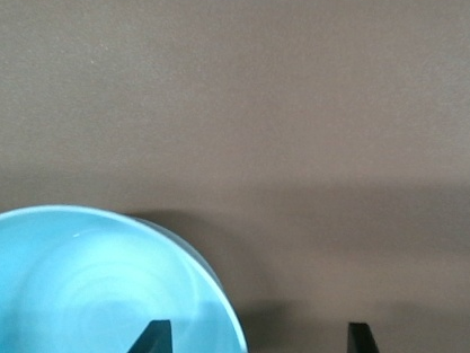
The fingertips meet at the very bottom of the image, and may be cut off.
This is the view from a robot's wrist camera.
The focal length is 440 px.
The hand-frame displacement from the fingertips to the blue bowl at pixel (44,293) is 8.9 centimetres to the left, 1.4 centimetres up and 1.3 centimetres forward.
